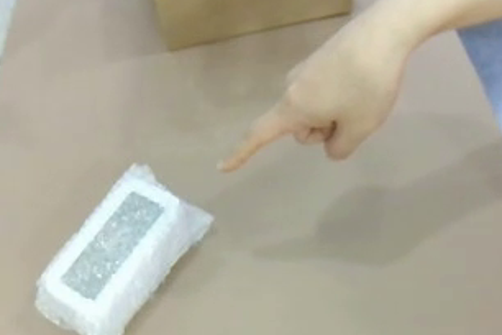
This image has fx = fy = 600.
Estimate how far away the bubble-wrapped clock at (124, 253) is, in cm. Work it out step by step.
Actual size ≈ 15.3 cm
Edges: (69, 328), (171, 192)
Size in the image = √((171 − 69)² + (328 − 192)²) = 170 px
Distance from the camera = focal length × actual size / size in the image = 600 × 15.3 / 170 = 54.0 cm
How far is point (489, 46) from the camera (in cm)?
196.8
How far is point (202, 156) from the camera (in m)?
0.624
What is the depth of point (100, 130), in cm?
65.4
